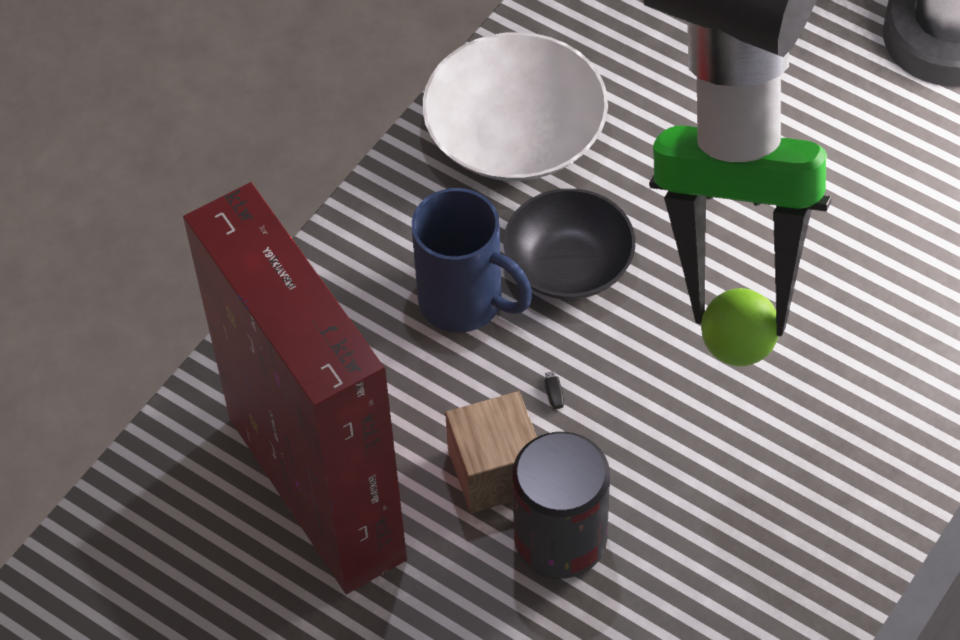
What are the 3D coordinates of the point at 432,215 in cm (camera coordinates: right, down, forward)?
(-3.9, -8.6, 187.8)

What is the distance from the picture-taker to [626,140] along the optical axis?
2022 millimetres

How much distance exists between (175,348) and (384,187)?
0.89m

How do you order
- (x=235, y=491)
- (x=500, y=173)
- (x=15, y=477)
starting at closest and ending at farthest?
(x=235, y=491)
(x=500, y=173)
(x=15, y=477)

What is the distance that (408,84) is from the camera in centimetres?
304.8

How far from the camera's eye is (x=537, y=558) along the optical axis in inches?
69.42

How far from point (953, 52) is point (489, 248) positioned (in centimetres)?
48.9

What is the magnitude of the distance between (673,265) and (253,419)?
1.325ft

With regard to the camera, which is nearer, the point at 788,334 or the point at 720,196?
the point at 720,196

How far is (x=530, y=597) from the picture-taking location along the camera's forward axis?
177.7 centimetres

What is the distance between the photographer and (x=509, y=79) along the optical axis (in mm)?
2047

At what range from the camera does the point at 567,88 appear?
2.03 m

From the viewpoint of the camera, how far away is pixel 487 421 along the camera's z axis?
179.4 centimetres

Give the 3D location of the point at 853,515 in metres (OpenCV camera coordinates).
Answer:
(0.298, 0.156, 1.810)

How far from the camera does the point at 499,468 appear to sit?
1.77 meters

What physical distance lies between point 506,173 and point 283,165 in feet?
3.37

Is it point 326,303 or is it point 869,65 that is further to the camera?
point 869,65
